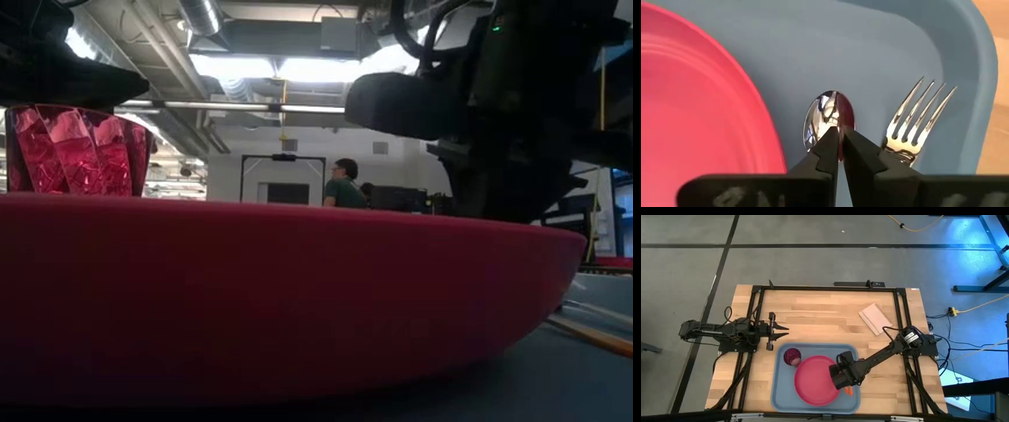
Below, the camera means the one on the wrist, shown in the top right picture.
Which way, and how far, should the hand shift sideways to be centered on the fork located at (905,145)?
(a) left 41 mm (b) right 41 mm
b
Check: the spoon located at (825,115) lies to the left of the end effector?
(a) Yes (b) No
a
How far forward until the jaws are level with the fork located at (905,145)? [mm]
7 mm
